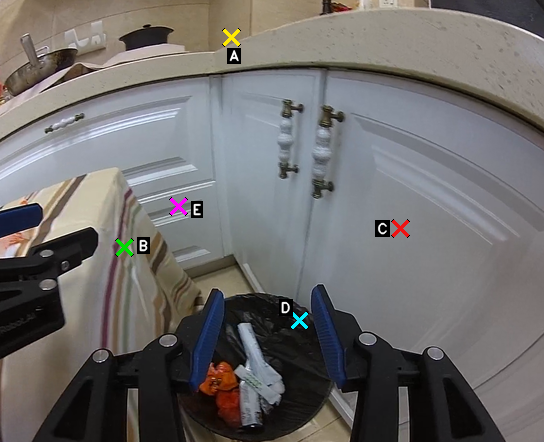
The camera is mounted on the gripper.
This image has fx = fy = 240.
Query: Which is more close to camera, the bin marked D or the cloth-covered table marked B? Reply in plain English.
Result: Depth-wise, of the bin marked D and the cloth-covered table marked B, the nearer is the cloth-covered table.
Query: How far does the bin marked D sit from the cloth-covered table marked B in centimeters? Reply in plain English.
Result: Between the cloth-covered table marked B and the bin marked D, the distance is 32.1 cm.
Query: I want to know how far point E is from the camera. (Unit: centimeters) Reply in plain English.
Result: The estimated depth of point E from the camera is 68.2 cm.
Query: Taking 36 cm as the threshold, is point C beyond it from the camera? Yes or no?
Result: No
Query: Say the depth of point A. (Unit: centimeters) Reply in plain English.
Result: In camera coordinates, point A has a depth of 66.1 cm.
